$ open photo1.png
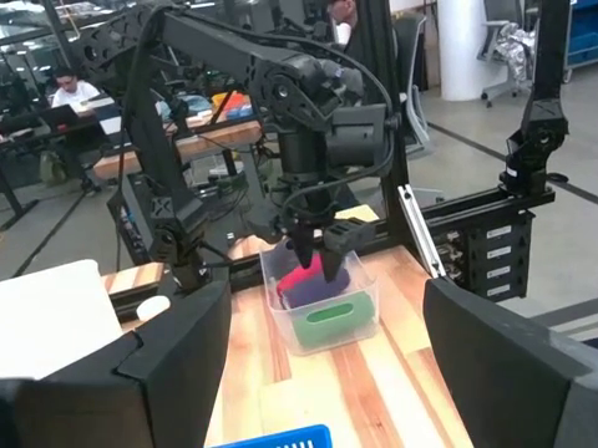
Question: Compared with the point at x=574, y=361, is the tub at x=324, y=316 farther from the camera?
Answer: yep

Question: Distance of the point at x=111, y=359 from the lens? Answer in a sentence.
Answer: From where the picture was taken, the point at x=111, y=359 is about 6.3 cm away.

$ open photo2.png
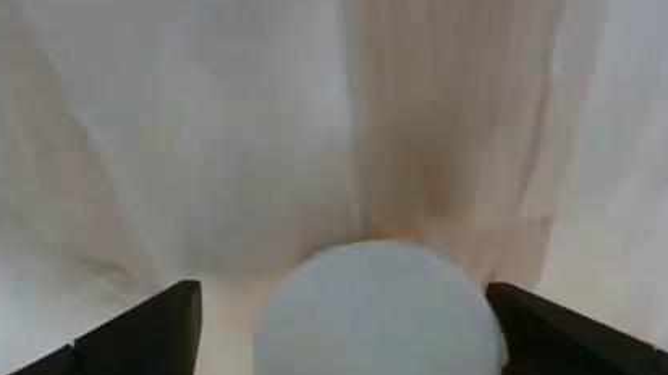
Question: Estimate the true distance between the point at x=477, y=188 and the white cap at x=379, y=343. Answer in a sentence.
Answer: The real-world distance between the point at x=477, y=188 and the white cap at x=379, y=343 is approximately 4.1 cm.

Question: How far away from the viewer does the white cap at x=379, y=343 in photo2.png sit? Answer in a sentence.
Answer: Relative to the camera, the white cap at x=379, y=343 in photo2.png sits at a depth of 8.6 cm.

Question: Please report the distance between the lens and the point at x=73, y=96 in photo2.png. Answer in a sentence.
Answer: The depth of the point at x=73, y=96 in photo2.png is 7.9 cm.

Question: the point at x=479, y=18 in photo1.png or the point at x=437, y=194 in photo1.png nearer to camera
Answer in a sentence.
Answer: When the point at x=479, y=18 in photo1.png and the point at x=437, y=194 in photo1.png are compared by distance to the camera, the closer is the point at x=437, y=194 in photo1.png.

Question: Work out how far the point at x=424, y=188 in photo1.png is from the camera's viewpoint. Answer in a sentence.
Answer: The image puts the point at x=424, y=188 in photo1.png at a depth of 284.6 cm.

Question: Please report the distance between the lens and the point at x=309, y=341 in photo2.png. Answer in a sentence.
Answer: Along the camera's viewing axis, the point at x=309, y=341 in photo2.png is 8.7 cm out.

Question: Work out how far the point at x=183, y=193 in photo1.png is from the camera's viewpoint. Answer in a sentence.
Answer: Measured from the camera, the point at x=183, y=193 in photo1.png is 59.5 cm away.

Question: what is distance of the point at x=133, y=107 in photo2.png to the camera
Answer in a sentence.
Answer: The camera is separated from the point at x=133, y=107 in photo2.png by 8.2 cm.

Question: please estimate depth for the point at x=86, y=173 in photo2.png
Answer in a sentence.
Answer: Looking through the camera, the point at x=86, y=173 in photo2.png is about 8.8 cm away.

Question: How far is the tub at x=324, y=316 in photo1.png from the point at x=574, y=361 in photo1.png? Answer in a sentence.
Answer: The distance of the tub at x=324, y=316 in photo1.png from the point at x=574, y=361 in photo1.png is about 44.2 cm.

